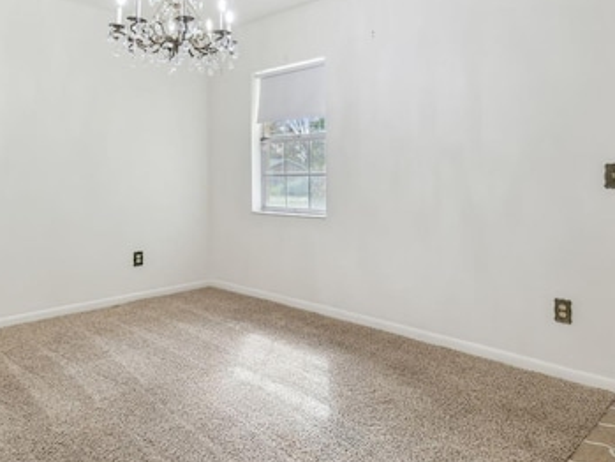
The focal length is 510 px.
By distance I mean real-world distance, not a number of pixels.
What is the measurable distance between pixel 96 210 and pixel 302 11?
2.38m

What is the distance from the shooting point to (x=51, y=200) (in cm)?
403

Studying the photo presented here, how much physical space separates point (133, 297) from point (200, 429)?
2.51m

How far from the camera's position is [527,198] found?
9.40 feet

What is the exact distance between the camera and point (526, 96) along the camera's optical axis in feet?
9.24

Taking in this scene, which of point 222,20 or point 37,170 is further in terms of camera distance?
point 37,170

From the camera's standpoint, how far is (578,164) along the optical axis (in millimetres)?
2654

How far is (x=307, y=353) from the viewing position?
3.24 meters

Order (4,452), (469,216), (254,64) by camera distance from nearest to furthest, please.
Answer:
(4,452) < (469,216) < (254,64)

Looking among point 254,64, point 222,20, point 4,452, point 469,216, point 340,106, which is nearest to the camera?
point 4,452

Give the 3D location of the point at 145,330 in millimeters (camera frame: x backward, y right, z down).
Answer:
(-3721, -1157, 699)

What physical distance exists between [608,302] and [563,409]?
2.03 feet

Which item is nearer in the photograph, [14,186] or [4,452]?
[4,452]

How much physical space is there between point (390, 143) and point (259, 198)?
162 cm

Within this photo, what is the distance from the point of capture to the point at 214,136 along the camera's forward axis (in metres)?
4.95

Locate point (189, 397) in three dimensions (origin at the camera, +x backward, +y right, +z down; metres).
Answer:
(-2.63, -0.59, 0.83)

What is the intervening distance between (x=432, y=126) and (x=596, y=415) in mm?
1851

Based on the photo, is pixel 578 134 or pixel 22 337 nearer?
pixel 578 134

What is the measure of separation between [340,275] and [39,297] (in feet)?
7.69

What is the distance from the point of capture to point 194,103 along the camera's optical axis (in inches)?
191

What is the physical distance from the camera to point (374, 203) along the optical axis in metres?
3.67

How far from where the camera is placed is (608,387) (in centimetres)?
264

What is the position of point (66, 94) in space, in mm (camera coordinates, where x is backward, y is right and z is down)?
(-4017, -1924, -1101)
